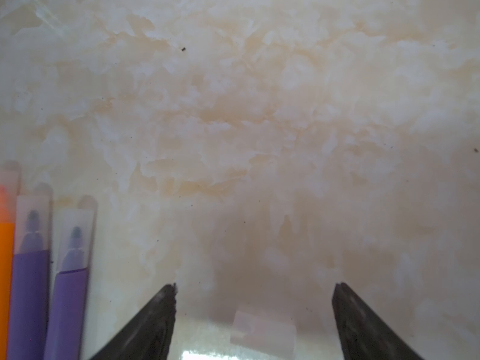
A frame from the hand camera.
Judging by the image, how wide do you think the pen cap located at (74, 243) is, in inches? 0.8 inches.
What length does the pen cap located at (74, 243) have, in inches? 1.5 inches.
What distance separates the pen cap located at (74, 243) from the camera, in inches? 5.2 inches.
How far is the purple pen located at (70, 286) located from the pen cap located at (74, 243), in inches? 1.0 inches.
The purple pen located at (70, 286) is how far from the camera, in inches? 4.9 inches.
